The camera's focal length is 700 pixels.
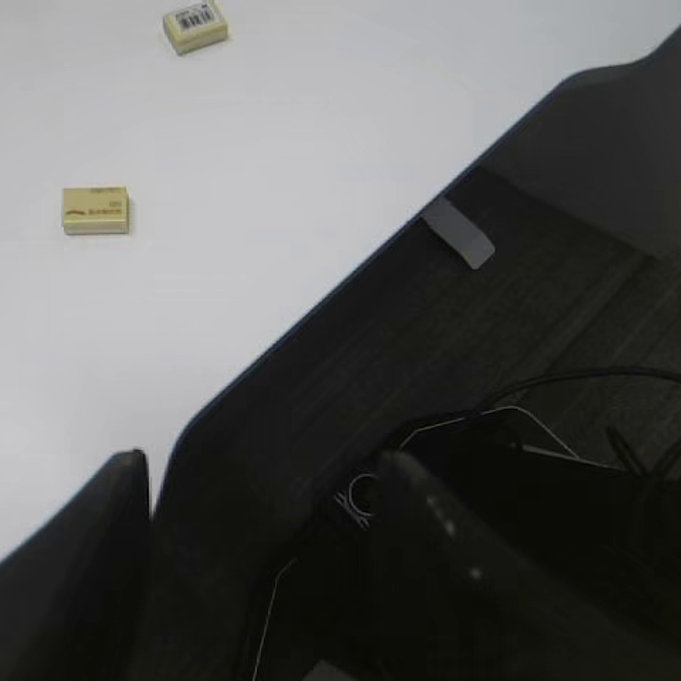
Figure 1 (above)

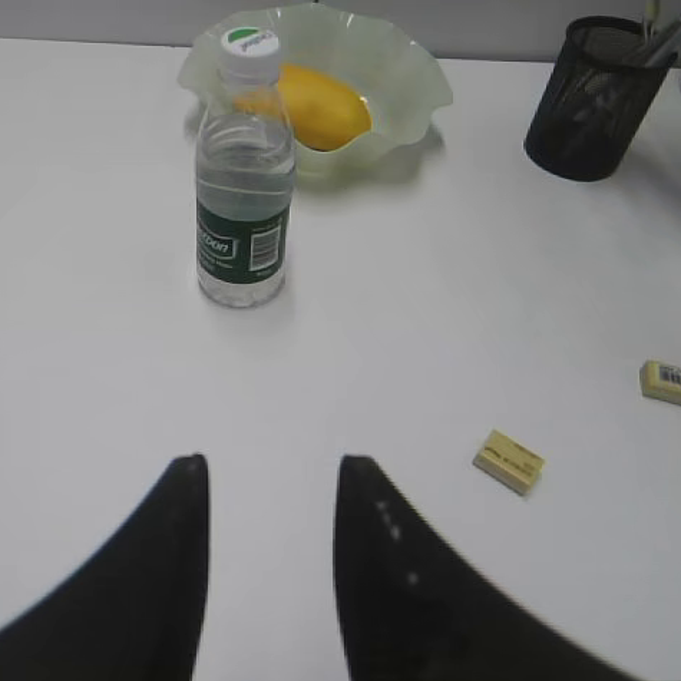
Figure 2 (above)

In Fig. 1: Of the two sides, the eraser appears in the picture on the left.
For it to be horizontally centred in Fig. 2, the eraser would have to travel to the left.
